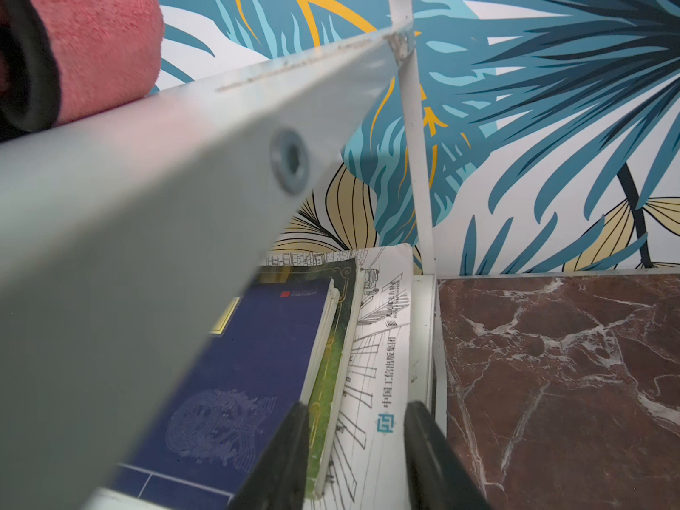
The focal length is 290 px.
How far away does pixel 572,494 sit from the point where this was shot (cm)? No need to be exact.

Somewhere near 25 centimetres.

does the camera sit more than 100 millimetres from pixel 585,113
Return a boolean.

true

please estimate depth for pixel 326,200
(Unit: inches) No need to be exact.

19 inches or so.

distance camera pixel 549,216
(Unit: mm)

Somewhere near 411 millimetres.

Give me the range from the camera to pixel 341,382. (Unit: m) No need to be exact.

It's 0.18 metres away.

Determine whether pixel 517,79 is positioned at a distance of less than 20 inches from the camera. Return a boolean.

true

